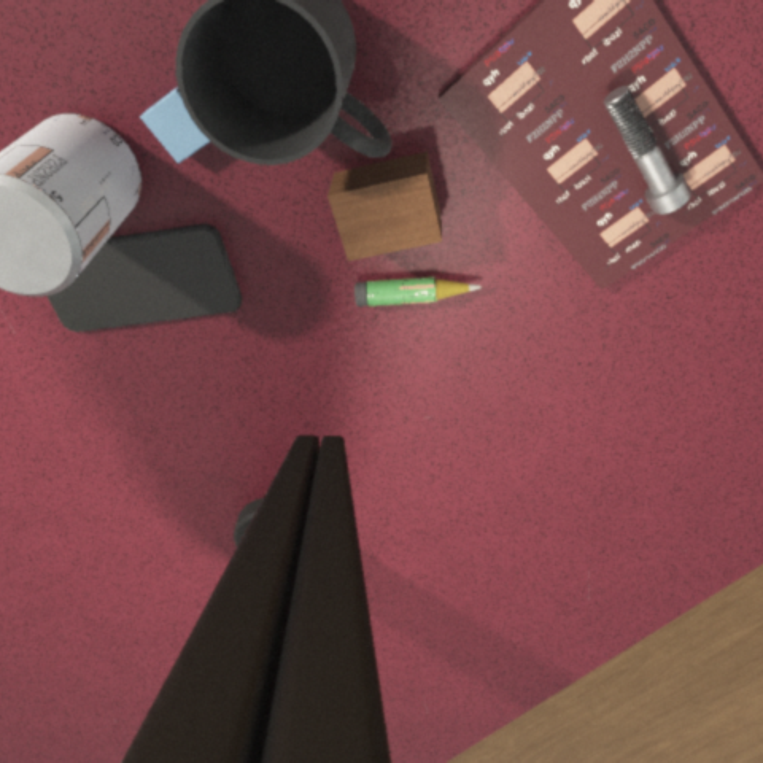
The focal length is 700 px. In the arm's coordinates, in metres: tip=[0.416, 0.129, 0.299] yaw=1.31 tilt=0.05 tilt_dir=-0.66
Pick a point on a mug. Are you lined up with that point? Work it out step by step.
Mug: pixel (274, 78)
Where the gripper would land: (392, 54)
Gap right in the image ≈ -0.072 m
Gap up in the image ≈ -0.014 m
Image right, in the arm's axes = (cos(yaw), sin(yaw)) = (cos(1.31), sin(1.31)) = (0.258, 0.966)
Image up, in the arm's axes = (-sin(yaw), cos(yaw)) = (-0.966, 0.258)
Move = gap right × image right + gap up × image up = -0.072 × (0.258, 0.966) + (-0.014) × (-0.966, 0.258) = (-0.005, -0.073) m
New position = tip + move = (0.416, 0.129) + (-0.005, -0.073) = (0.411, 0.056) m
Distance to move = √((-0.005)² + (-0.073)²) = 0.073 m
Lined up (within 0.02 m)? 0.073 ≥ 0.02, so no
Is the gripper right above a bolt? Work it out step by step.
Bolt: pixel (647, 154)
Where the gripper would land: (392, 54)
Gap right in the image ≈ 0.155 m
Gap up in the image ≈ -0.048 m
Image right, in the arm's axes = (cos(yaw), sin(yaw)) = (cos(1.31), sin(1.31)) = (0.258, 0.966)
Image up, in the arm's axes = (-sin(yaw), cos(yaw)) = (-0.966, 0.258)
Move = gap right × image right + gap up × image up = 0.155 × (0.258, 0.966) + (-0.048) × (-0.966, 0.258) = (0.086, 0.137) m
New position = tip + move = (0.416, 0.129) + (0.086, 0.137) = (0.502, 0.266) m
Distance to move = √(0.086² + 0.137²) = 0.162 m
Lined up (within 0.02 m)? 0.162 ≥ 0.02, so no
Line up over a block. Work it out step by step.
Block: pixel (387, 207)
Where the gripper would land: (392, 54)
Gap right in the image ≈ -0.001 m
Gap up in the image ≈ -0.080 m
Image right, in the arm's axes = (cos(yaw), sin(yaw)) = (cos(1.31), sin(1.31)) = (0.258, 0.966)
Image up, in the arm's axes = (-sin(yaw), cos(yaw)) = (-0.966, 0.258)
Move = gap right × image right + gap up × image up = -0.001 × (0.258, 0.966) + (-0.080) × (-0.966, 0.258) = (0.077, -0.022) m
New position = tip + move = (0.416, 0.129) + (0.077, -0.022) = (0.493, 0.107) m
Distance to move = √(0.077² + (-0.022)²) = 0.080 m
Lined up before the move (within 0.02 m)? 0.080 ≥ 0.02, so no
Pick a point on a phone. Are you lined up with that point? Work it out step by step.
Phone: pixel (151, 280)
Where the gripper would land: (392, 54)
Gap right in the image ≈ -0.175 m
Gap up in the image ≈ -0.153 m
Image right, in the arm's axes = (cos(yaw), sin(yaw)) = (cos(1.31), sin(1.31)) = (0.258, 0.966)
Image up, in the arm's axes = (-sin(yaw), cos(yaw)) = (-0.966, 0.258)
Move = gap right × image right + gap up × image up = -0.175 × (0.258, 0.966) + (-0.153) × (-0.966, 0.258) = (0.103, -0.209) m
New position = tip + move = (0.416, 0.129) + (0.103, -0.209) = (0.519, -0.080) m
Distance to move = √(0.103² + (-0.209)²) = 0.233 m
Lined up (within 0.02 m)? 0.233 ≥ 0.02, so no
